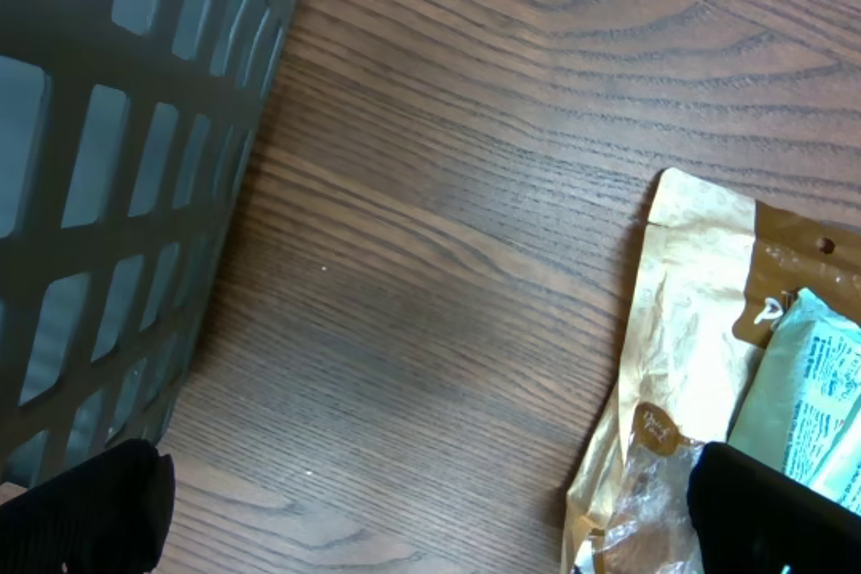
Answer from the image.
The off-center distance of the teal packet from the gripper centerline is 15.7cm right.
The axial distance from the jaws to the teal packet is 8.2cm.
